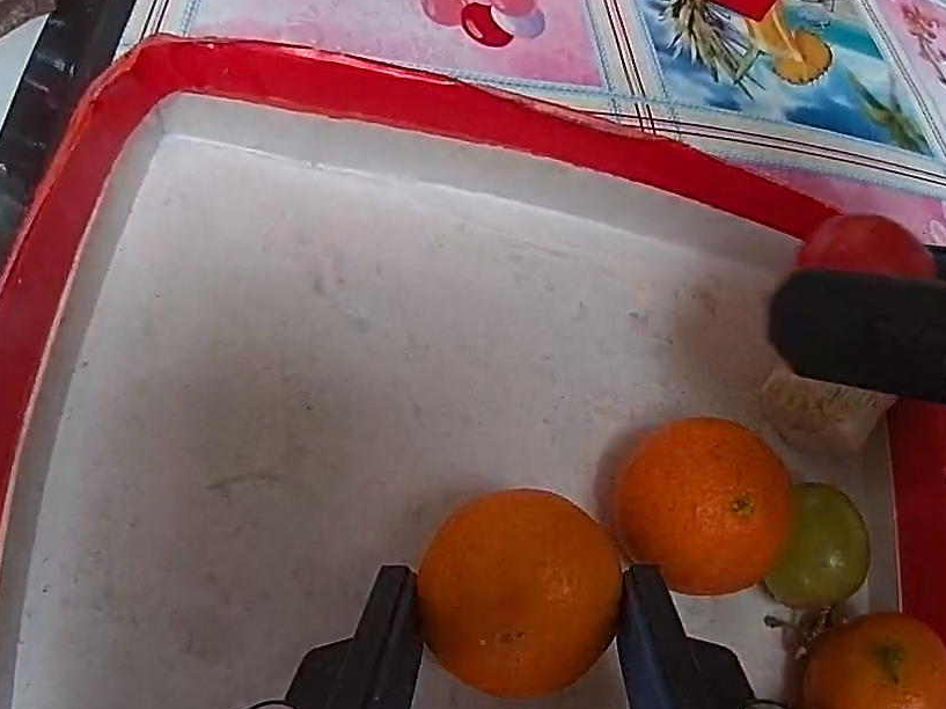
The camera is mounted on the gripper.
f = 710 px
Relative to the tomato @ column 864, row 242, which way is the orange @ column 517, row 590 in the photo: right or left?

Left.

With the green fruit @ column 820, row 563 as the goal, is the required motion of the orange @ column 517, row 590 to the left or to the right in the image?

Right.

If the gripper fingers can only open to 0.02 m, is the orange @ column 517, row 590 too wide to fit between them? (yes/no)

Yes.

quick one: in the image, would the tomato @ column 864, row 242 go down or up to get to the orange @ column 517, row 590?

Down.

Which vertical direction in the frame gets the tomato @ column 864, row 242 over to the green fruit @ column 820, row 563?

Down.

